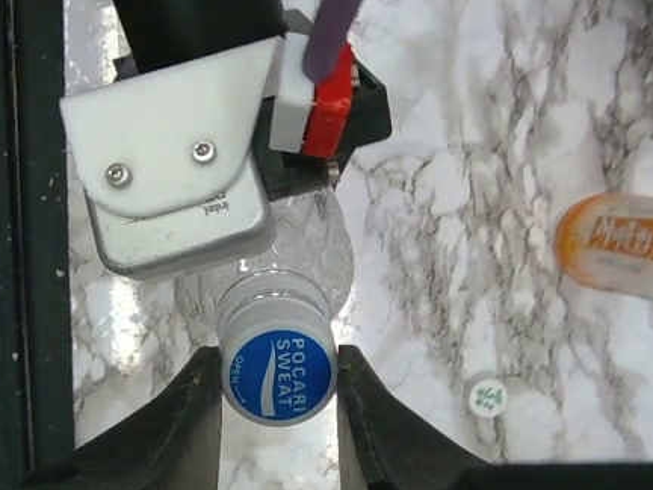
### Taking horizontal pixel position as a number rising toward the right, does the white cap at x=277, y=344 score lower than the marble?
yes

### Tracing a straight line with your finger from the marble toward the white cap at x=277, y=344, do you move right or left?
left

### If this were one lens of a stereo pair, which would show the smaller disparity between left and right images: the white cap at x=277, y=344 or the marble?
the marble

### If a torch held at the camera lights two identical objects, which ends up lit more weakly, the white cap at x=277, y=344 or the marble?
the marble

